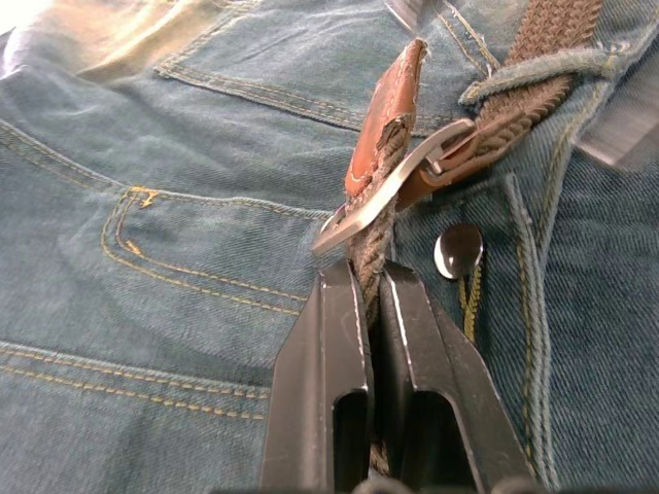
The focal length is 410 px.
Which edge of the image, left or right, should be trimmed inward to remove the buckle located at 351,225 while keeping the metal button located at 458,247?
left
A person stands opposite the camera, facing it. Is 'reach right from the metal button located at 458,247' the right advice for getting the buckle located at 351,225?
yes
